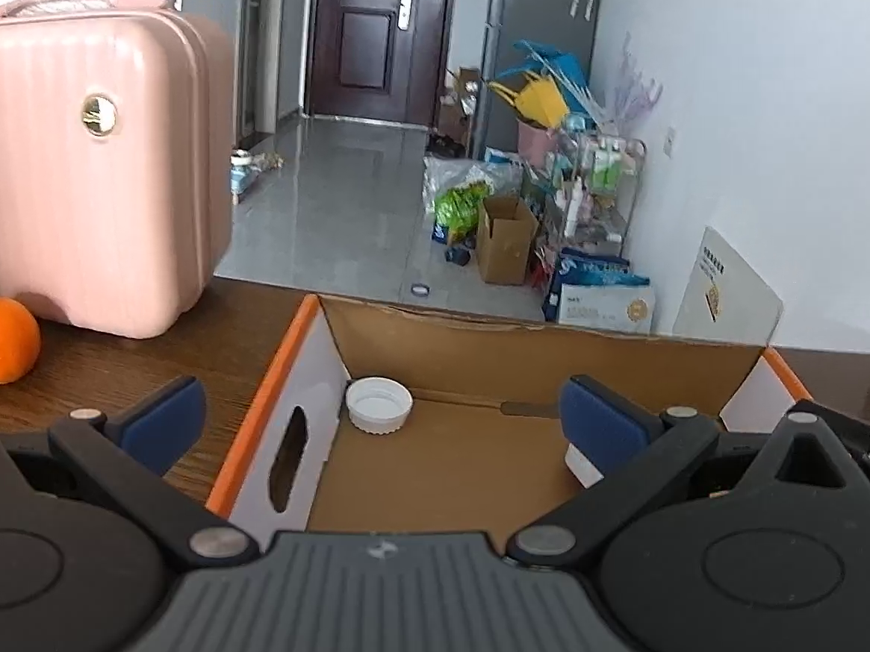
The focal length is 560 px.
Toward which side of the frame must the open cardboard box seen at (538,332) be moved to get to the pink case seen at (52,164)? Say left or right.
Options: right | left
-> left
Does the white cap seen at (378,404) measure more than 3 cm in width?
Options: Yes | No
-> Yes
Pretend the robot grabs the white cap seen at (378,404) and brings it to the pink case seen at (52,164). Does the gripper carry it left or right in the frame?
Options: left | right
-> left
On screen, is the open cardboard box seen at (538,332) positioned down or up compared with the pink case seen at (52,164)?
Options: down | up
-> down
